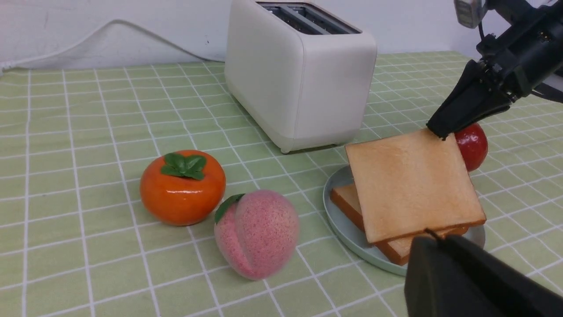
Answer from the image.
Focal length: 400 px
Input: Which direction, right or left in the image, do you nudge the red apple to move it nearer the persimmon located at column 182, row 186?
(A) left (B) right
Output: (A) left
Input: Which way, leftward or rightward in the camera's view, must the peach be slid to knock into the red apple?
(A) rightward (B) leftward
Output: (A) rightward
